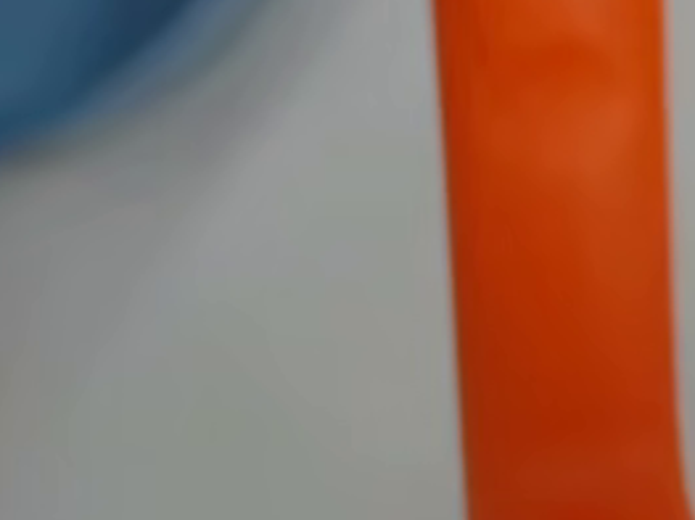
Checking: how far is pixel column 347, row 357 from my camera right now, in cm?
26.9 cm
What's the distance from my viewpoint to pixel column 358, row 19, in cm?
26.8 cm
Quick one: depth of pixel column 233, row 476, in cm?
27.2 cm
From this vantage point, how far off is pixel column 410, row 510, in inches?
10.6 in
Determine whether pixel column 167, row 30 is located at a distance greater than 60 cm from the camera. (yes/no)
no
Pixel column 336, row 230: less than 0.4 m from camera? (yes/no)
yes
